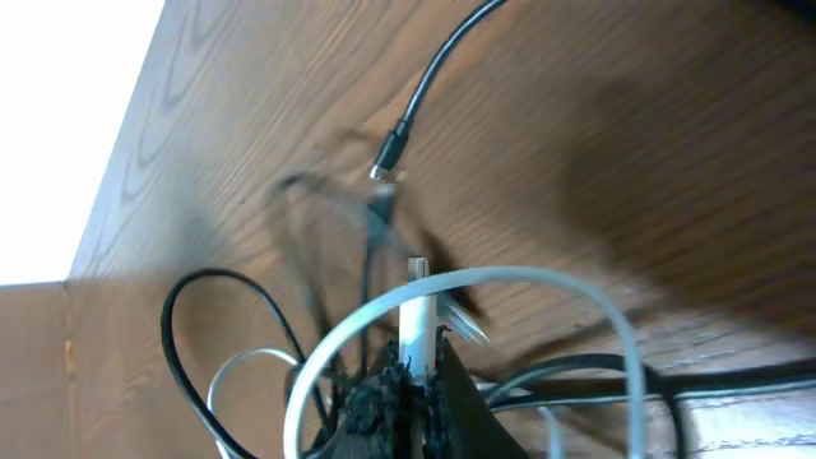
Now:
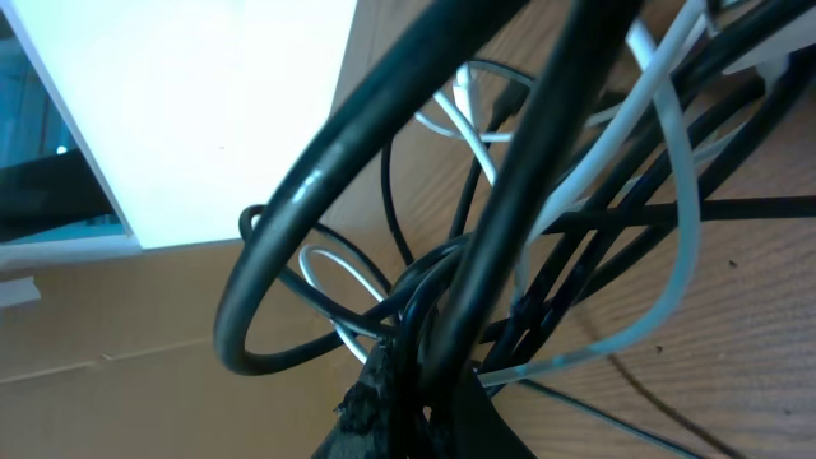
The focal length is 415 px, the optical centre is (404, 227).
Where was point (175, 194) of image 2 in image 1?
out of view
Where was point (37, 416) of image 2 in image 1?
out of view
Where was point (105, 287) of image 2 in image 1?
out of view
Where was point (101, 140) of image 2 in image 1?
out of view
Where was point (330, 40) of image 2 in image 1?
[103, 103]
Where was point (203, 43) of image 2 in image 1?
out of view
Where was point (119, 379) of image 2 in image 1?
out of view
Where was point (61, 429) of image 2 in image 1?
out of view
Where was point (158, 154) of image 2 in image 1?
out of view
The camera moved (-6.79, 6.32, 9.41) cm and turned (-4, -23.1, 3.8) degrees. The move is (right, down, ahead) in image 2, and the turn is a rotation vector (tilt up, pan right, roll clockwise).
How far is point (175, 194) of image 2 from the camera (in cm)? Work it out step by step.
Match in image 1: out of view, so can't triangulate
Depth by eye ≈ 76.2 cm
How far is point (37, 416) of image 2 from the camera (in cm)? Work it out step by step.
Match in image 1: out of view, so can't triangulate
Depth by eye ≈ 72.4 cm
